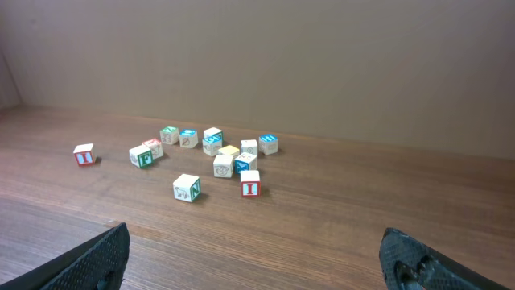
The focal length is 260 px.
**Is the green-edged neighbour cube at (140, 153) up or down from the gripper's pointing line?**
Down.

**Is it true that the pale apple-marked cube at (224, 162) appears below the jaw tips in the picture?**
No.

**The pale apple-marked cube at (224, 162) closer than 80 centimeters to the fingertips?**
Yes.

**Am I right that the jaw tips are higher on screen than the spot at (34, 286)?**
Yes.

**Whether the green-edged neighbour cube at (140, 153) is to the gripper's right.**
No.

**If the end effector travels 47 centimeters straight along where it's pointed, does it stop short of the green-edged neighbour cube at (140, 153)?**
No.

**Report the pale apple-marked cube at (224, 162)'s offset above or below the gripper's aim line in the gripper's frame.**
14.7 centimeters down.

